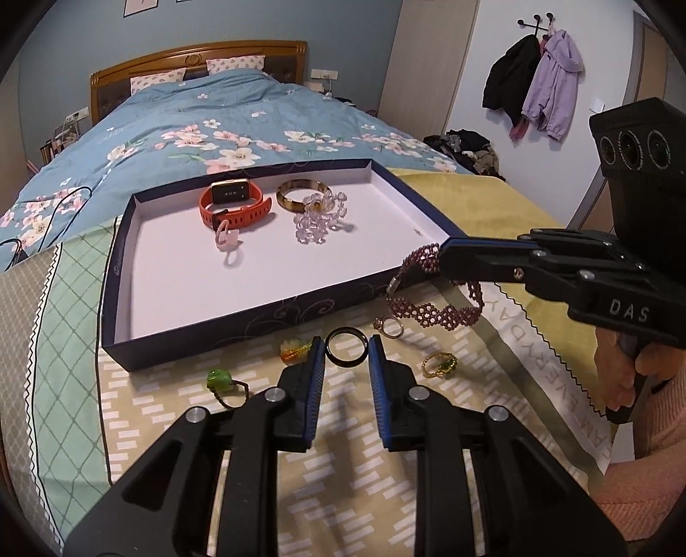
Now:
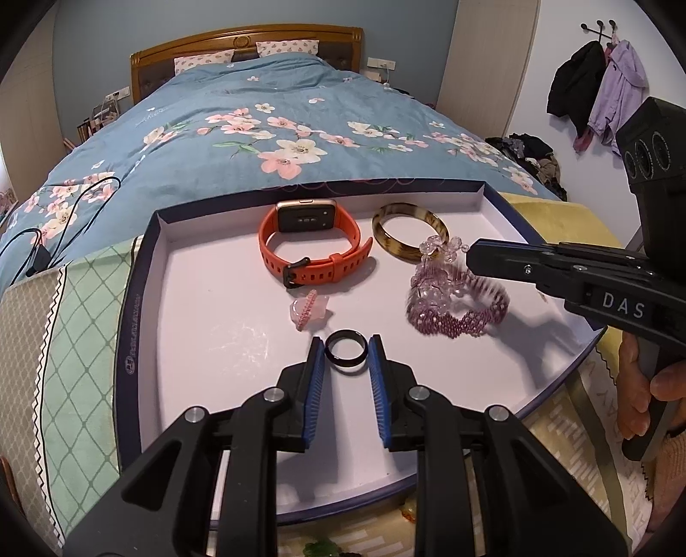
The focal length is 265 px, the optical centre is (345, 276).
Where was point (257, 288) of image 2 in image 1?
[197, 234]
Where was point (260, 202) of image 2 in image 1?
[201, 185]
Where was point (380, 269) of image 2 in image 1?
[278, 218]
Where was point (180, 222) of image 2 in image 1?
[149, 201]
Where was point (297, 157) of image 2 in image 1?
[236, 162]
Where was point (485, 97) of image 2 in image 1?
[424, 98]
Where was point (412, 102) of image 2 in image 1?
[348, 108]
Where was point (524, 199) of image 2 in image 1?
[420, 172]
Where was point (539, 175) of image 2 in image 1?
[476, 165]
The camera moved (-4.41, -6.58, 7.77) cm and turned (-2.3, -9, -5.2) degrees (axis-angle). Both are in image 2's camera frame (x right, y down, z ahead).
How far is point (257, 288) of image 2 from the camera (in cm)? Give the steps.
Same point in image 1: (197, 234)
Lens distortion: too large to triangulate
Depth by eye: about 15.3 cm
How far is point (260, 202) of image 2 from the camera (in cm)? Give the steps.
Same point in image 1: (201, 185)
Lens distortion: too large to triangulate
Depth by eye: about 17.6 cm
